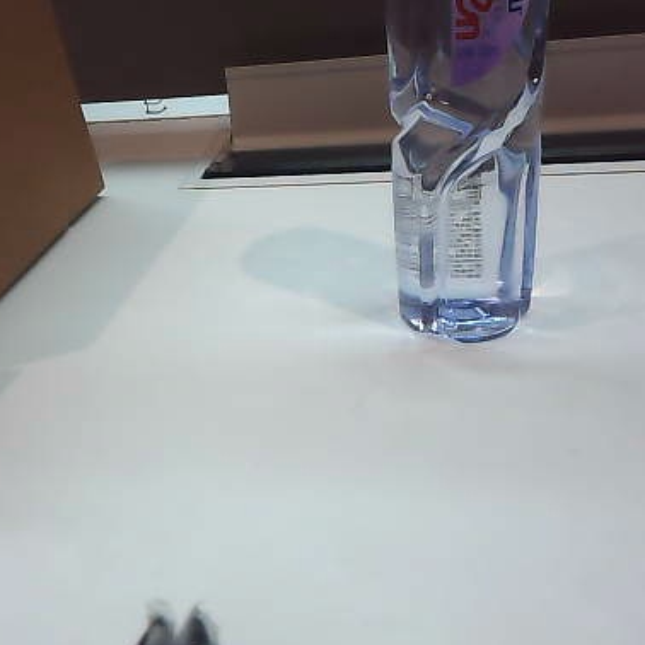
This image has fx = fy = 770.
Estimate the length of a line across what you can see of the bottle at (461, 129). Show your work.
Physical span: about 5.5 cm
Opposite edges: (400, 129), (538, 129)
Span in pixels = 538 - 400 = 138 px
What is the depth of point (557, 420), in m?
0.309
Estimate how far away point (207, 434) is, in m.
0.330
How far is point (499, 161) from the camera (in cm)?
31.7
